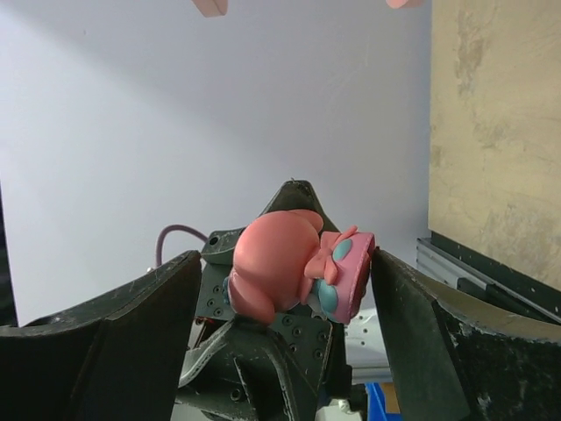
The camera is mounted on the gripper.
- tool tip to the small pink flower-rimmed plastic figurine at pixel (287, 267), distance please
Use centimetres. No need to be exact.
- Approximately 2 centimetres
